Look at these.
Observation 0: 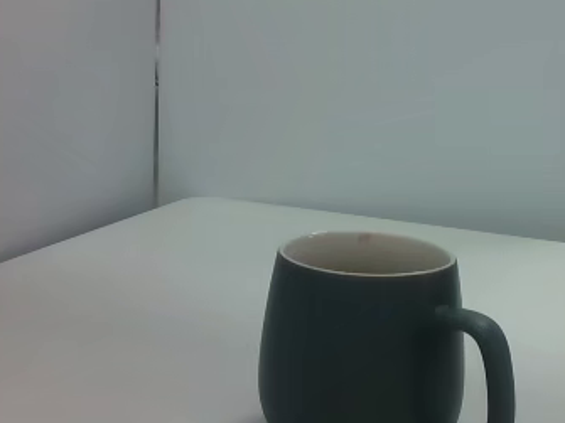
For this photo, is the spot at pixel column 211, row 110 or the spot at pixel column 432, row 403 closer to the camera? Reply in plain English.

The spot at pixel column 432, row 403, by the look of it.

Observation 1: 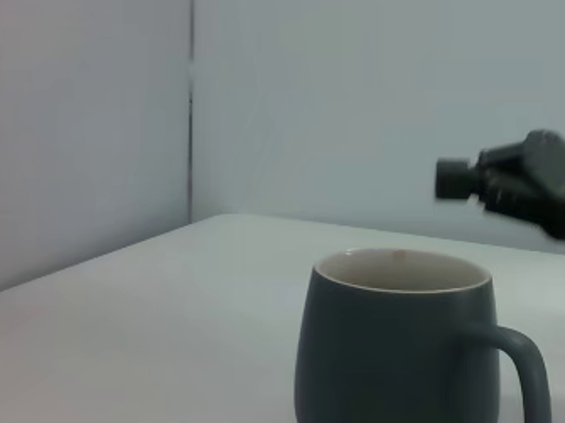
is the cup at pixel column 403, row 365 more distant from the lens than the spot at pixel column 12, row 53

No

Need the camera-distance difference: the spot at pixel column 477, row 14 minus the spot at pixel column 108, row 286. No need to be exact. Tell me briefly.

I'd say 133 millimeters.

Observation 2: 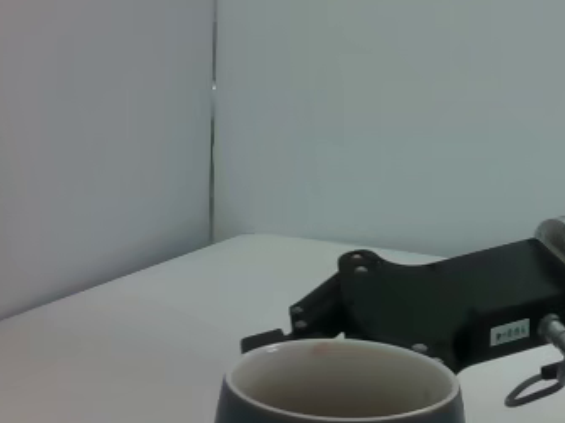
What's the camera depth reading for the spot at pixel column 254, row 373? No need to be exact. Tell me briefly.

Roughly 360 millimeters from the viewpoint.

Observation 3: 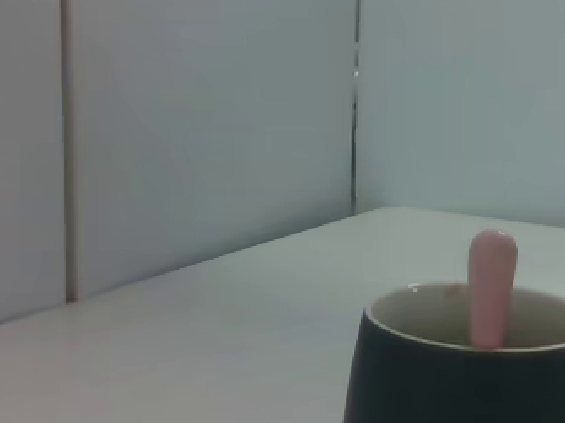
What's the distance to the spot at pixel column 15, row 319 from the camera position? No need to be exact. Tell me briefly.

That's 633 millimeters.

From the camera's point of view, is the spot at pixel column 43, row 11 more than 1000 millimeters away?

No

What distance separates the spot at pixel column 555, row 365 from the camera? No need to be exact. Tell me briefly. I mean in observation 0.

Looks like 573 millimeters.

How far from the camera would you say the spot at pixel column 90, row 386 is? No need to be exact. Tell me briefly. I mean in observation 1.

Estimated at 556 millimeters.

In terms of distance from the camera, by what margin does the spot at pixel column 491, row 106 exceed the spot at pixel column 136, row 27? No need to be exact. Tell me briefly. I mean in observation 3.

I'd say 247 millimeters.

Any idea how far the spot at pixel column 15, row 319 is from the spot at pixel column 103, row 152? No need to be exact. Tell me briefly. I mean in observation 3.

The distance is about 120 millimeters.

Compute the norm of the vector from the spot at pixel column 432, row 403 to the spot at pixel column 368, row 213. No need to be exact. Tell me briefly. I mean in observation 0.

Estimated: 507 millimeters.

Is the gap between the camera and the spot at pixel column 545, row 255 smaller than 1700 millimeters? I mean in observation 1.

Yes

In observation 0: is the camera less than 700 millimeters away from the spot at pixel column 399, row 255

Yes

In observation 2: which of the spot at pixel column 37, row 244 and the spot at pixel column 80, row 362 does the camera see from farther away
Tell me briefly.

I'd go with the spot at pixel column 37, row 244.

